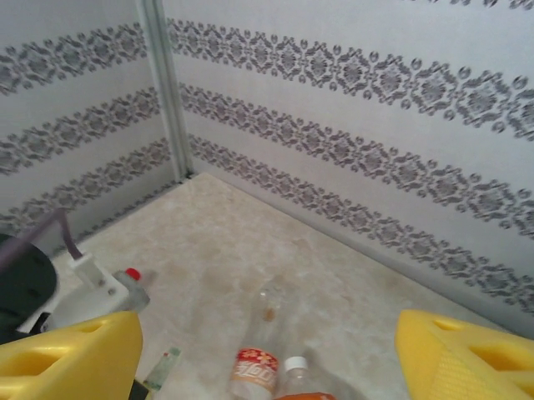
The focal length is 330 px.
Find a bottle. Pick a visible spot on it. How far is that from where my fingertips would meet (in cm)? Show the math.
Where the fingertips would meet: pixel (269, 327), depth ≈ 9.3 cm
Bottle: pixel (253, 381), depth ≈ 41.9 cm
Forward = object depth − fingertip depth = 41.9 − 9.3 = 32.6 cm
Right of the fingertips ≈ -1.9 cm
Down from the fingertips ≈ 19.4 cm
Total distance = √(forward² + right² + down²) = √(32.6² + (-1.9)² + 19.4²) = 38.0 cm
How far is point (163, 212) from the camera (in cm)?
76.9
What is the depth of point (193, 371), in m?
0.49
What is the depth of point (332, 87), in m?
0.53
